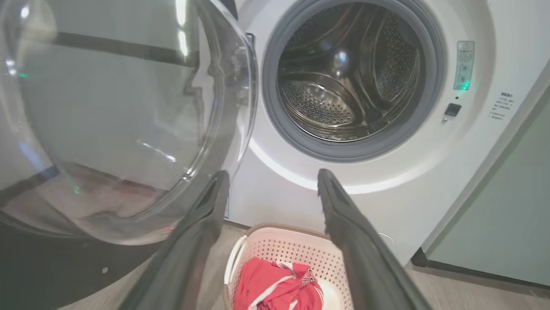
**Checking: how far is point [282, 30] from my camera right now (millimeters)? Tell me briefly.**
Roughly 418 mm from the viewpoint.

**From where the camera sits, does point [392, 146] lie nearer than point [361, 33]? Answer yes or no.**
Yes.

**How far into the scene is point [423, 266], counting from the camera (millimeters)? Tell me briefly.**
Roughly 681 mm from the viewpoint.

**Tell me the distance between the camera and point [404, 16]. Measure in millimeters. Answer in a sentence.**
That's 359 mm.

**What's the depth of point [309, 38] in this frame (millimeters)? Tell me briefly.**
Looks like 747 mm.

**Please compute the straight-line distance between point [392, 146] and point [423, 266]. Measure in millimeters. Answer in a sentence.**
The distance is about 451 mm.

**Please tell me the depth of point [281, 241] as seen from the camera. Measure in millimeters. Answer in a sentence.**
It's 592 mm away.

